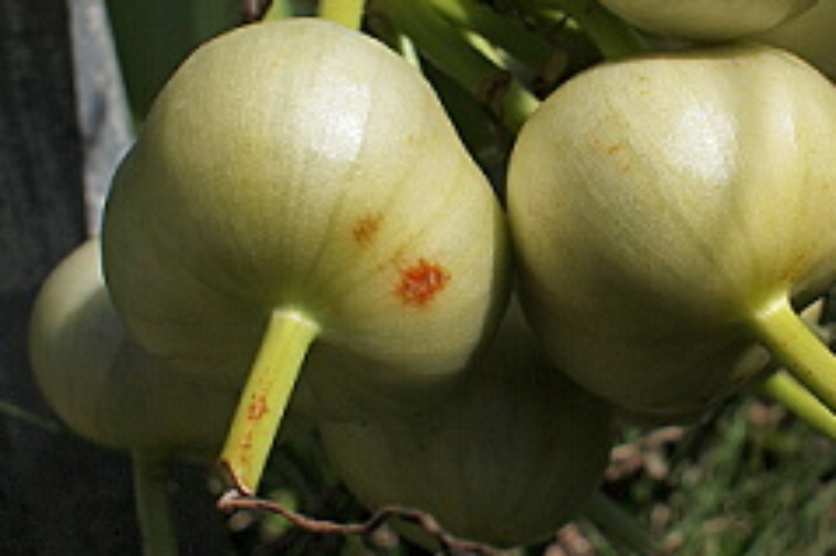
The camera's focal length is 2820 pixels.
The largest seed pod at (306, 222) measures 45 mm across.
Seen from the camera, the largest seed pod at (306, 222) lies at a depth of 308 mm.
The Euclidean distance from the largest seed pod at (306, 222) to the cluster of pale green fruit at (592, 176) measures 34 mm.
